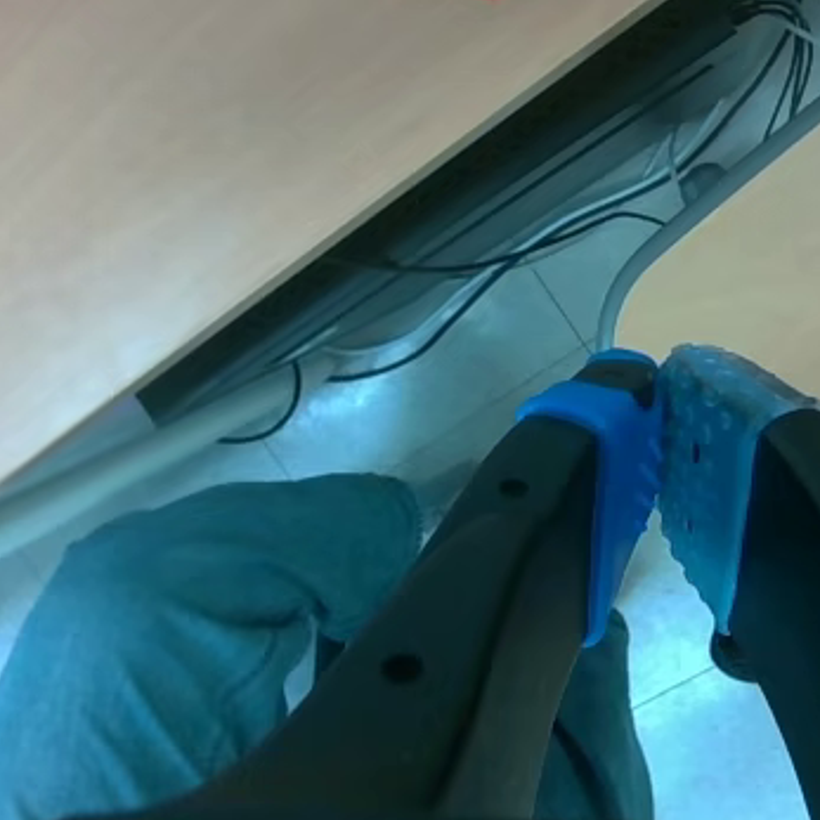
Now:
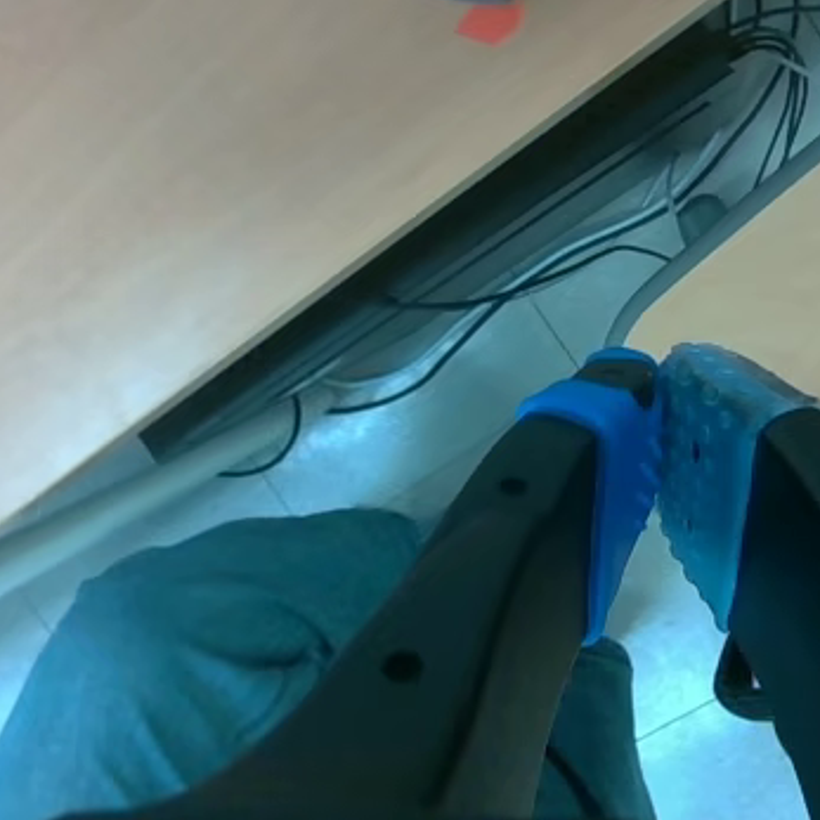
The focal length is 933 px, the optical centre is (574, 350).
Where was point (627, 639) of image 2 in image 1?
[625, 605]
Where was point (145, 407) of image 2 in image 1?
[140, 368]
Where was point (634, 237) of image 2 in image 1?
[636, 205]
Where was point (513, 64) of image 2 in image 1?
[513, 19]
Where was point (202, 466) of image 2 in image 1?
[201, 432]
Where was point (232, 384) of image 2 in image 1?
[230, 347]
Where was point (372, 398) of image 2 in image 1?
[372, 366]
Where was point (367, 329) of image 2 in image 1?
[365, 293]
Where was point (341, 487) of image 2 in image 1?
[341, 455]
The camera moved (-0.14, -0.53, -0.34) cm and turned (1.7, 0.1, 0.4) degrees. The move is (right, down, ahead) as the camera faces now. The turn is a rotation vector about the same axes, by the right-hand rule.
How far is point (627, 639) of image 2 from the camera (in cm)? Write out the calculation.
In image 1: (625, 605)
Lens distortion: small
Without the rotation = (625, 605) rotated by (-1.7, -0.1, -0.4) degrees = (626, 635)
Disparity in y = 635 − 639 = -4 px, too small to triangulate
Depth ≈ 124.3 cm
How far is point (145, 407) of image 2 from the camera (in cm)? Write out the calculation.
In image 1: (140, 368)
Lens distortion: small
Without the rotation = (140, 368) rotated by (-1.7, -0.1, -0.4) degrees = (138, 399)
Disparity in y = 399 − 407 = -8 px, too small to triangulate
Depth ≈ 47.1 cm
